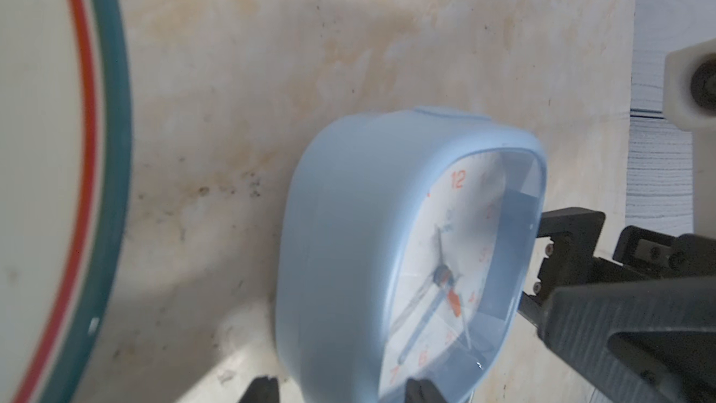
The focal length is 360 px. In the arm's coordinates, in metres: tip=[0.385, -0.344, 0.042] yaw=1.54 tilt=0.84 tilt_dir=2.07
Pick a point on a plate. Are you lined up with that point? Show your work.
Plate: pixel (113, 119)
Where the gripper would land if lowered vertically: (331, 388)
Gap right in the image ≈ -0.043 m
Gap up in the image ≈ 0.064 m
Image right, in the arm's axes = (cos(yaw), sin(yaw)) = (cos(1.54), sin(1.54)) = (0.031, 1.000)
Image up, in the arm's axes = (-sin(yaw), cos(yaw)) = (-1.000, 0.031)
Move = gap right × image right + gap up × image up = -0.043 × (0.031, 1.000) + 0.064 × (-1.000, 0.031) = (-0.065, -0.041) m
Target = tip + move = (0.385, -0.344) + (-0.065, -0.041) = (0.320, -0.385) m
Length of the move = √((-0.065)² + (-0.041)²) = 0.077 m
Lined up (within 0.02 m)? 0.077 ≥ 0.02, so no
